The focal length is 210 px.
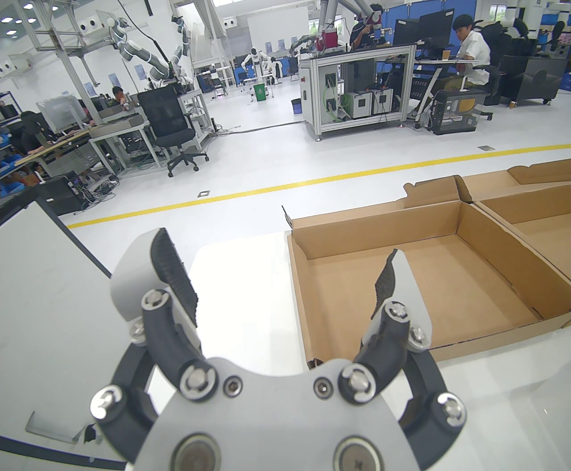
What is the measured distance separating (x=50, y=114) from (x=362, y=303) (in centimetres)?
430.2

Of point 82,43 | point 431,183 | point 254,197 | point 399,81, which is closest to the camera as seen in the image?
point 431,183

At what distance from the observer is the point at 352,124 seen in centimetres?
276.5

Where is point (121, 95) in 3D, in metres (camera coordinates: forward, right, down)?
(3.565, -2.770, -2.540)

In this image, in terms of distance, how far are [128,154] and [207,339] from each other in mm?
4368

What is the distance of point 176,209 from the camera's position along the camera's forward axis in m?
2.145

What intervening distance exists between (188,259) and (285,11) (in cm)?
643.9

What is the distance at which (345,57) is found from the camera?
91.58 inches

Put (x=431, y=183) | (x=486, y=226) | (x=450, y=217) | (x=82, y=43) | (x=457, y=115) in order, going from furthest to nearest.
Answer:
1. (x=82, y=43)
2. (x=457, y=115)
3. (x=431, y=183)
4. (x=450, y=217)
5. (x=486, y=226)

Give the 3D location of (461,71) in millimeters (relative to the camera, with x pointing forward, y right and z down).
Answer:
(2343, 2222, -2023)

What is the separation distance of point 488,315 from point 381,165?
2.159m

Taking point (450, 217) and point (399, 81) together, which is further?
point (399, 81)

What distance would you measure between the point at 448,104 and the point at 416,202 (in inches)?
112.03

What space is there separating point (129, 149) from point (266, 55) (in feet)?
14.453

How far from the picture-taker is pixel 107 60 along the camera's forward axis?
364.0 centimetres

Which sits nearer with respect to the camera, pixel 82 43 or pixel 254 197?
pixel 254 197

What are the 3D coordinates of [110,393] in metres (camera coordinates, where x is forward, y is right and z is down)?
(0.062, -0.052, 0.049)

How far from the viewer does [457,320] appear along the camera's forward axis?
0.895ft

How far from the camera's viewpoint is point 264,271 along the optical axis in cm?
41.4

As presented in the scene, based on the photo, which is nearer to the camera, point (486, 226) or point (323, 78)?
point (486, 226)

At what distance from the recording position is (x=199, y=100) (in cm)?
404.0

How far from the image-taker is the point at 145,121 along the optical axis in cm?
303.0

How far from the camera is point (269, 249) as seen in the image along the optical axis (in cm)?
45.7
